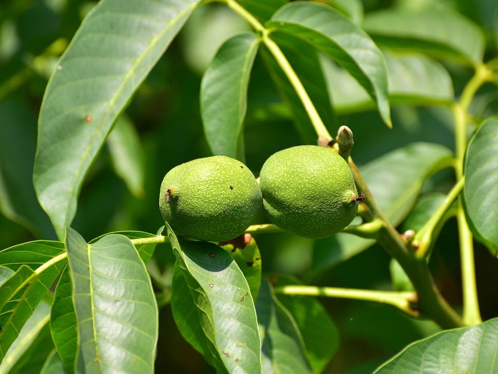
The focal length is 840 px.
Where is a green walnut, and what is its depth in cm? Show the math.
Pixel: (210, 198)
Endpoints: (159, 201), (261, 195)
Span in pixels = √((261 − 159)² + (201 − 195)²) = 102 px
True span ≈ 4.1 cm
Depth = focal length × true span ÷ span in pixels = 840 × 4.1 ÷ 102 = 33.8 cm
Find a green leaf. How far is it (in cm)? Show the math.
Pixel: (388, 194)
Endpoints: (314, 272), (434, 144)
Span in pixels = √((434 − 314)² + (272 − 144)²) = 175 px
True span ≈ 9.9 cm
Depth = focal length × true span ÷ span in pixels = 840 × 9.9 ÷ 175 = 47.5 cm
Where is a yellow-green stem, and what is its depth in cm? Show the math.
Pixel: (356, 294)
Endpoints: (275, 287), (415, 302)
Span in pixels = √((415 − 275)² + (302 − 287)²) = 141 px
True span ≈ 6.9 cm
Depth = focal length × true span ÷ span in pixels = 840 × 6.9 ÷ 141 = 41.1 cm
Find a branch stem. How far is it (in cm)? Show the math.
Pixel: (461, 219)
Endpoints: (467, 323), (478, 66)
Span in pixels = √((478 − 467)² + (323 − 66)²) = 257 px
True span ≈ 13.6 cm
Depth = focal length × true span ÷ span in pixels = 840 × 13.6 ÷ 257 = 44.5 cm
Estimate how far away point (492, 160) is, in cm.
36.9
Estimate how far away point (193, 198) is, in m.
0.336
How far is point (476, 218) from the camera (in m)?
0.366
